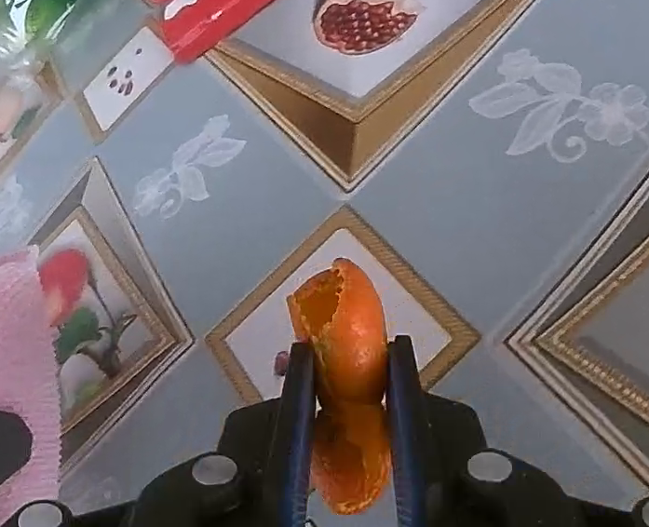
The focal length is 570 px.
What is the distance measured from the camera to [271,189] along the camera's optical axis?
8.28 inches

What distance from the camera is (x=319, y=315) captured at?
0.399ft

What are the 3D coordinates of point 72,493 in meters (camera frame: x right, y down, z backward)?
(-0.102, 0.094, -0.203)

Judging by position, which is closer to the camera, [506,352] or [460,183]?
[506,352]

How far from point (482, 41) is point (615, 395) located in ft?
0.424

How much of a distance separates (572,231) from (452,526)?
104mm

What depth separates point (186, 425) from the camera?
0.189 metres

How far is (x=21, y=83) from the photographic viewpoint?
14.63 inches

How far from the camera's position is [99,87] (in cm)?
30.7

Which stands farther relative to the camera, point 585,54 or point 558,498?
point 585,54

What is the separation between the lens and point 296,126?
216mm

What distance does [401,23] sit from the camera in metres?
0.212

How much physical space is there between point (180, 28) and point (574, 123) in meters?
0.205

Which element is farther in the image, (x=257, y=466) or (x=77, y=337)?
(x=77, y=337)

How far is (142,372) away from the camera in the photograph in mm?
207

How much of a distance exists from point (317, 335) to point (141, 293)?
4.99 inches

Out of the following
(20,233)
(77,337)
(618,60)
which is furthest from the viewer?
(20,233)

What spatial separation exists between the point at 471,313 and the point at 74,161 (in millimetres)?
231

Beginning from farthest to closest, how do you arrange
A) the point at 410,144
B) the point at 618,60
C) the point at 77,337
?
1. the point at 77,337
2. the point at 410,144
3. the point at 618,60

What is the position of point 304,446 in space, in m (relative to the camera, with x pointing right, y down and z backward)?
(-0.003, 0.029, -0.089)

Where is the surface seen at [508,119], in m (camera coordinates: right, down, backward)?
(0.058, -0.045, -0.171)

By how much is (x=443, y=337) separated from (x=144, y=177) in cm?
15.9

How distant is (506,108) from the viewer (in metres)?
0.173
